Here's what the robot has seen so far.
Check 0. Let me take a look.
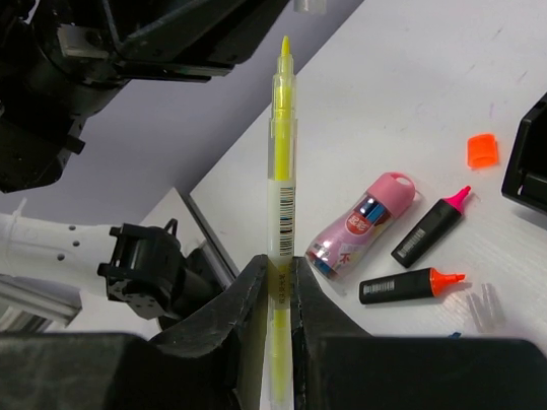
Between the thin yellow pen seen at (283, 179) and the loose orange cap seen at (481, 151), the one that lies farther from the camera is the loose orange cap.
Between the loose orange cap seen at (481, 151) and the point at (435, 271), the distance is 13.2 centimetres.
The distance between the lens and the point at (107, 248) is 41.9 centimetres.
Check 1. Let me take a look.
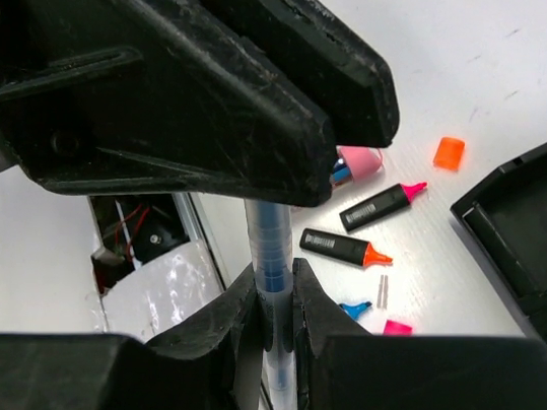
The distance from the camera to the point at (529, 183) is 38.3 centimetres.
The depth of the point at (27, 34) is 9.3 centimetres.
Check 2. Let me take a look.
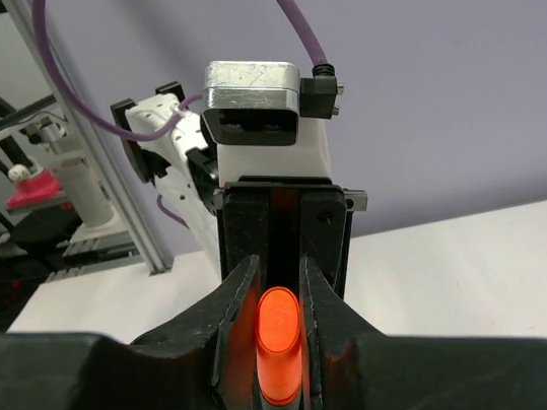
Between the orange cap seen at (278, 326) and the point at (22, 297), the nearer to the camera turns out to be the orange cap seen at (278, 326).
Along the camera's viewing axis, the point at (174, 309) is 74.9 centimetres out.
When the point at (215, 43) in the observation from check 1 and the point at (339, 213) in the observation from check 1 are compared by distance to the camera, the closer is the point at (215, 43) in the observation from check 1.
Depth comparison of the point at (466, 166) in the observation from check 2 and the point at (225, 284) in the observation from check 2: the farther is the point at (466, 166) in the observation from check 2.
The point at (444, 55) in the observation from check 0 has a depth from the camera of 49.8 centimetres.
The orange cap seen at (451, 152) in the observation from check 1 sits 42.1 centimetres from the camera.
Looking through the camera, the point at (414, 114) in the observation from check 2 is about 71.4 centimetres away.
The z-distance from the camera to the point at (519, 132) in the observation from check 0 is 29.7 centimetres.
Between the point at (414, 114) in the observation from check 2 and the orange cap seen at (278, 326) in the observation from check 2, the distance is 67.3 centimetres.
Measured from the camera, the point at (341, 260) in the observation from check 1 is 42.5 centimetres away.
